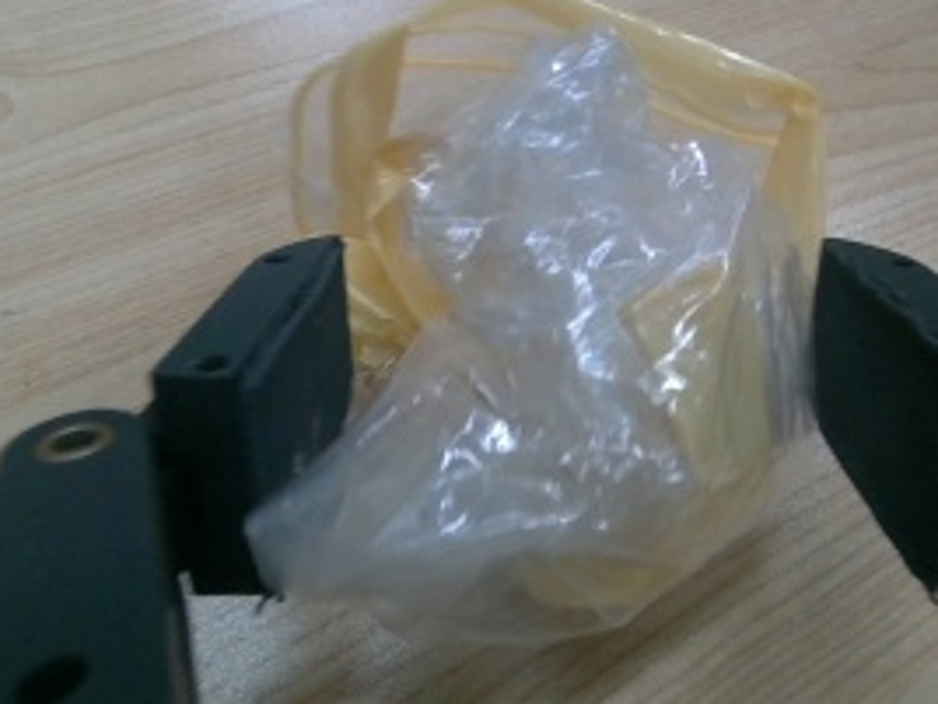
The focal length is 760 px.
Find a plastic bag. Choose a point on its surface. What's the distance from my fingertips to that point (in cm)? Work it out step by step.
Where the fingertips would meet: pixel (599, 318), depth ≈ 11.2 cm
Plastic bag: pixel (544, 474), depth ≈ 8.0 cm
Forward = object depth - fingertip depth = 8.0 - 11.2 = -3.2 cm
Right of the fingertips ≈ -0.9 cm
Down from the fingertips ≈ 1.6 cm
Distance = sqrt(forward^2 + right^2 + down^2) = sqrt((-3.2)^2 + (-0.9)^2 + 1.6^2) = 3.7 cm
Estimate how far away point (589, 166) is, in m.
0.10
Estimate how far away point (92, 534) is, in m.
0.06
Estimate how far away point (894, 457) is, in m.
0.08
